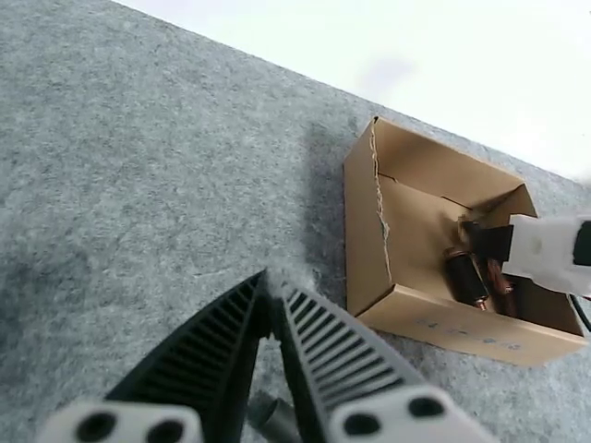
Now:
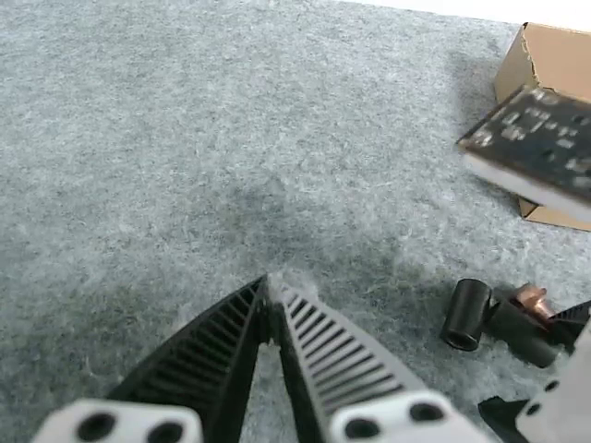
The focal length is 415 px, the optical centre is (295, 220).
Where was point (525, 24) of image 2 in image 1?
[376, 118]
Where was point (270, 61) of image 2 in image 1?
[110, 96]
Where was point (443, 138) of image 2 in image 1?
[289, 222]
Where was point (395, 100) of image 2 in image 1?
[247, 169]
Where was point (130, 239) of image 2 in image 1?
out of view
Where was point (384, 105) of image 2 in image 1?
[234, 174]
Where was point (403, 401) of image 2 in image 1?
on the gripper
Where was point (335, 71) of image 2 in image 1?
[188, 123]
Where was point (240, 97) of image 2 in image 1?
[59, 138]
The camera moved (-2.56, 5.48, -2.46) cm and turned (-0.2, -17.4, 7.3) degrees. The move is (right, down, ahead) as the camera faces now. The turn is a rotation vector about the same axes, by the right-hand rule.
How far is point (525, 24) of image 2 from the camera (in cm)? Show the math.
Same point in image 1: (376, 118)
Lens distortion: small
Without the rotation = (376, 118) rotated by (0.2, 17.4, -7.3) degrees = (503, 86)
Parallax in y = 86 − 24 = 62 px
Pixels from centre = 86 − 220 = -134 px
Depth = (focal length × move down − pixels from centre × move ahead) ÷ parallax = (415 × 5.48 − (-134) × (-2.46)) ÷ 62 = (2274.2 − 329.64) ÷ 62 = 1944.56 ÷ 62 = 31.4 cm
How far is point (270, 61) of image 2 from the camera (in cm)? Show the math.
Same point in image 1: (110, 96)
Lens distortion: small
Without the rotation = (110, 96) rotated by (0.2, 17.4, -7.3) degrees = (234, 120)
Parallax in y = 120 − 61 = 59 px
Pixels from centre = 120 − 220 = -100 px
Depth = (focal length × move down − pixels from centre × move ahead) ÷ parallax = (415 × 5.48 − (-100) × (-2.46)) ÷ 59 = (2274.2 − 246) ÷ 59 = 2028.2 ÷ 59 = 34.4 cm
